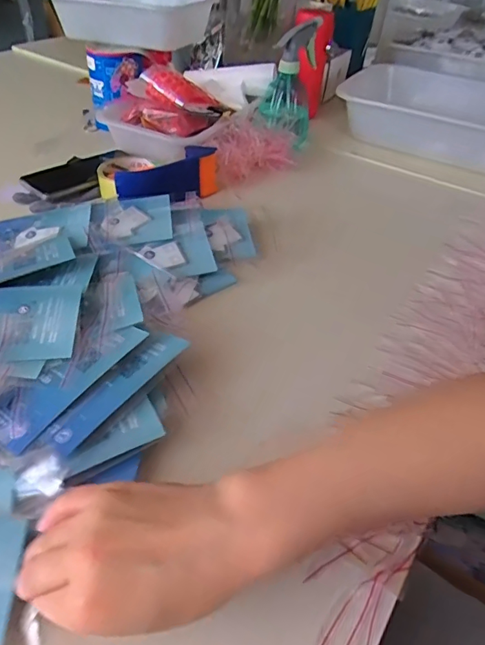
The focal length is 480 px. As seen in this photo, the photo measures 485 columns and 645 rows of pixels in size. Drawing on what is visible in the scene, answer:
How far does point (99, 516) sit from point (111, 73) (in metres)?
0.696

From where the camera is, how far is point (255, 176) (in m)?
0.673

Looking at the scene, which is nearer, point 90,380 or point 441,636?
point 90,380

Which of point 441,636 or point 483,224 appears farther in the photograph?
point 483,224

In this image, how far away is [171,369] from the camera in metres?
0.400

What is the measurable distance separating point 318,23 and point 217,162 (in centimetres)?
26.0

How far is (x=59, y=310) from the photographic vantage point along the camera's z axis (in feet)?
1.347

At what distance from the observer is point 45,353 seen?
38.5cm

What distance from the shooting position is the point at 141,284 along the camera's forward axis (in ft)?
1.541

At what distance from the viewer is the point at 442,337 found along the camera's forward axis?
47.4cm

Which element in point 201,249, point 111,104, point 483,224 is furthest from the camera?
point 111,104

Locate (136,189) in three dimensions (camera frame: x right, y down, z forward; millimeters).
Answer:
(-131, -165, 573)

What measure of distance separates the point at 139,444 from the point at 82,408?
0.053 metres

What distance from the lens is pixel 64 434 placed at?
339 mm

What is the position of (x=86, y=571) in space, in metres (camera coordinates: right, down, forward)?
(-0.074, 0.117, 0.230)

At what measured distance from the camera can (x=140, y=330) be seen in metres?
0.408

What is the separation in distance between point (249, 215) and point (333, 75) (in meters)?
0.568

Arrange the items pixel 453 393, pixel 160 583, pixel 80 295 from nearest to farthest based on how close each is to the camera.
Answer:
pixel 160 583 < pixel 453 393 < pixel 80 295

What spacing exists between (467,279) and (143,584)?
46.4cm

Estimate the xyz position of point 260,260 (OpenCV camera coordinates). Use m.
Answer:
(0.020, -0.071, 0.540)

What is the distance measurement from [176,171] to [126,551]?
18.21 inches

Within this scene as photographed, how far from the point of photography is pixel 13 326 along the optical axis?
0.396 meters

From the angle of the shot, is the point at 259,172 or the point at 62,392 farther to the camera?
the point at 259,172
